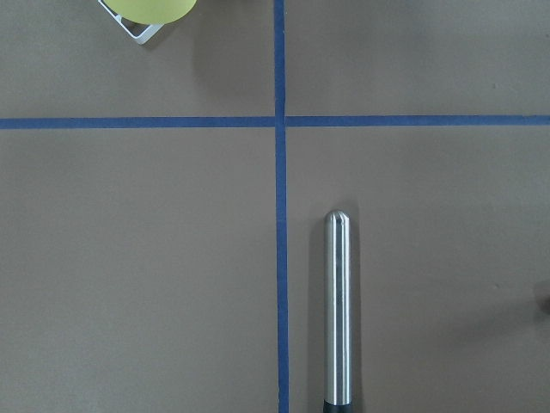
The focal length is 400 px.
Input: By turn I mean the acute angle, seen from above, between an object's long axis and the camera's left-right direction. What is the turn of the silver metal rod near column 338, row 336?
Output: 90 deg.
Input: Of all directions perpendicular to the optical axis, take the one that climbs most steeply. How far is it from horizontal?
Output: 2 deg.
